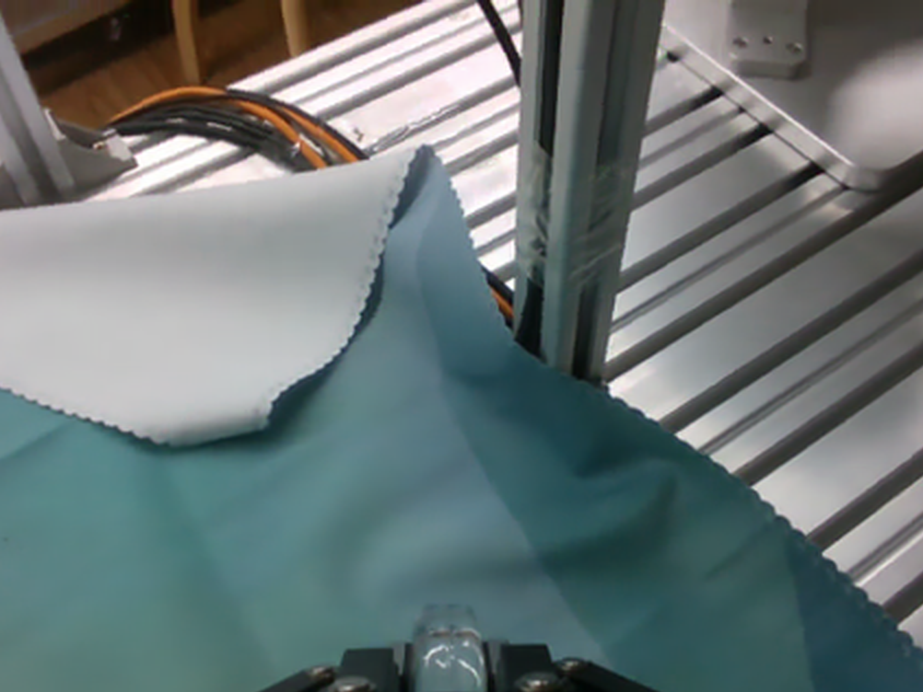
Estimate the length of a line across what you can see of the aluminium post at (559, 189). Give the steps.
Physical span ≈ 4.0 cm
Edge pixels: (518, 188), (634, 191)
Apparent span = √((634 - 518)² + (191 - 188)²) = 116 px
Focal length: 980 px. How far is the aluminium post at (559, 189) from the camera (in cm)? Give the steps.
Distance = focal length × physical span / apparent span = 980 × 4.0 / 116 = 33.8 cm
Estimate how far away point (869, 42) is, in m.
0.612
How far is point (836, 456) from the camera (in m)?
0.454
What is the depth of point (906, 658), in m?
0.388
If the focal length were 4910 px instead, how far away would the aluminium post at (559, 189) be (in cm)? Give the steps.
Distance = focal length × physical span / apparent span = 4910 × 4.0 / 116 = 169.3 cm
